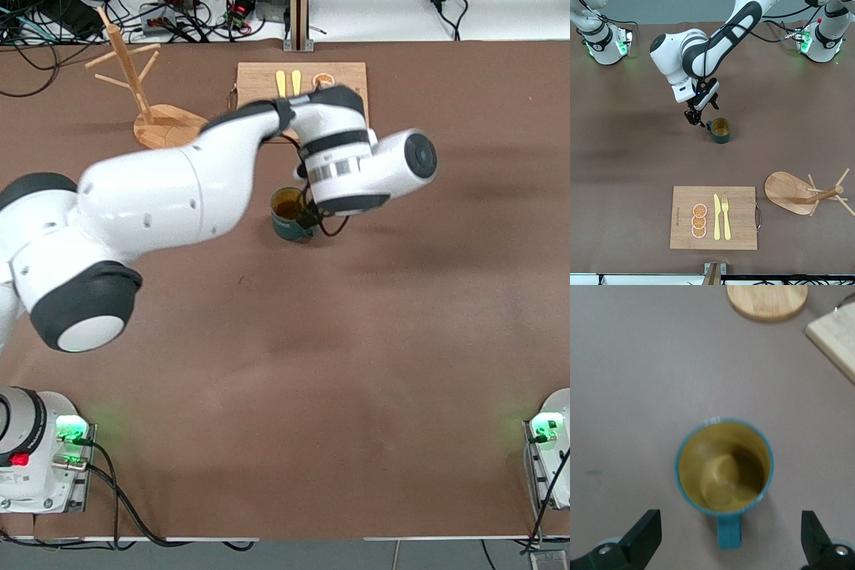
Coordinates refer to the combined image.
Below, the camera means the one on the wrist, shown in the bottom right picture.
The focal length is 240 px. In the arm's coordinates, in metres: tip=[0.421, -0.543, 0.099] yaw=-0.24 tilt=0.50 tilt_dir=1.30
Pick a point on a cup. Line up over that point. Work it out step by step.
Cup: at (725, 474)
Spot straight below the gripper: (733, 526)
Error right in the picture ≈ -0.013 m
Error up in the picture ≈ 0.062 m
Picture right, in the arm's axes = (cos(yaw), sin(yaw)) = (cos(-0.24), sin(-0.24)) = (0.971, -0.238)
Picture up, in the arm's axes = (-sin(yaw), cos(yaw)) = (0.238, 0.971)
Move = error right × picture right + error up × picture up = -0.013 × (0.971, -0.238) + 0.062 × (0.238, 0.971) = (0.002, 0.063) m
New position = tip + move = (0.421, -0.543) + (0.002, 0.063) = (0.423, -0.480) m
Distance to move = √(0.002² + 0.063²) = 0.063 m
Already lined up (within 0.02 m)? 0.063 ≥ 0.02, so no
